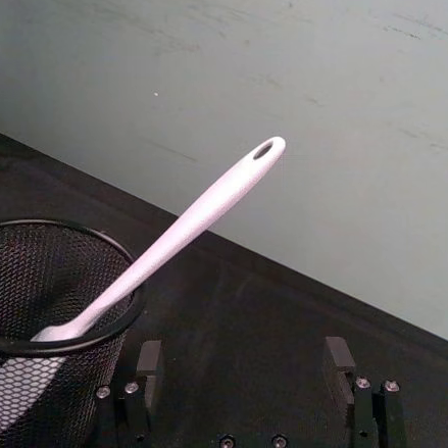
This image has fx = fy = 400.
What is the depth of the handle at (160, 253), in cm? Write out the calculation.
Actual size ≈ 13.1 cm
Endpoints: (77, 331), (282, 139)
Apparent size = √((282 − 77)² + (331 − 139)²) = 281 px
Distance from the camera = focal length × actual size / apparent size = 400 × 13.1 / 281 = 18.6 cm
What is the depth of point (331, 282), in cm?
77.0
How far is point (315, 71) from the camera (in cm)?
64.7
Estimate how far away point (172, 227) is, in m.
0.181
